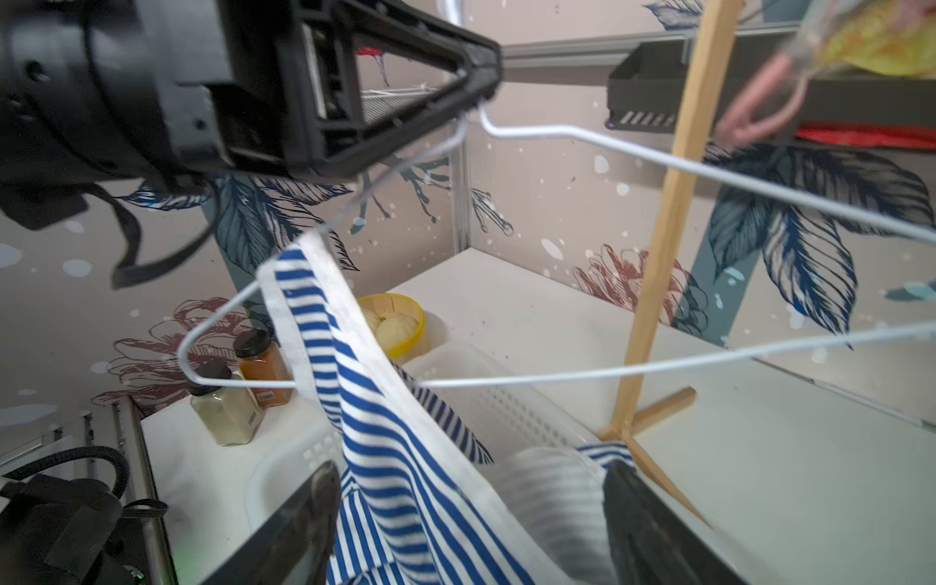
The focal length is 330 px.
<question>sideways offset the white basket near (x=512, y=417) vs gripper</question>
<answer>right 4.6 centimeters</answer>
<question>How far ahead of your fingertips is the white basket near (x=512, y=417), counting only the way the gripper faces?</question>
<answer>around 20.9 centimeters</answer>
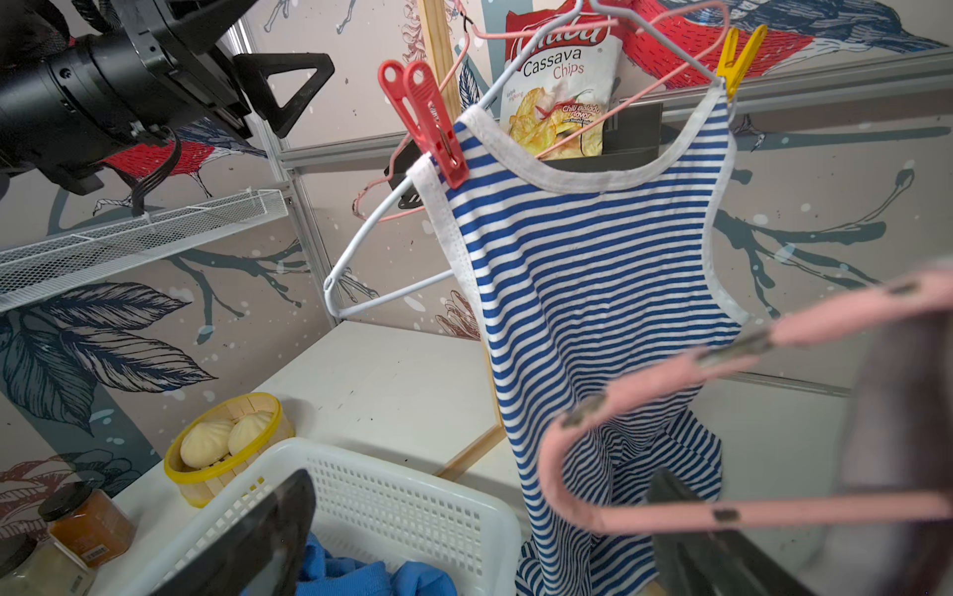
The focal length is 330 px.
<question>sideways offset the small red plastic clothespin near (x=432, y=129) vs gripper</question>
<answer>left 2.4 centimeters</answer>
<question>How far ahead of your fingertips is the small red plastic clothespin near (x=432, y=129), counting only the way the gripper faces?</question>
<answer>around 11.5 centimeters</answer>
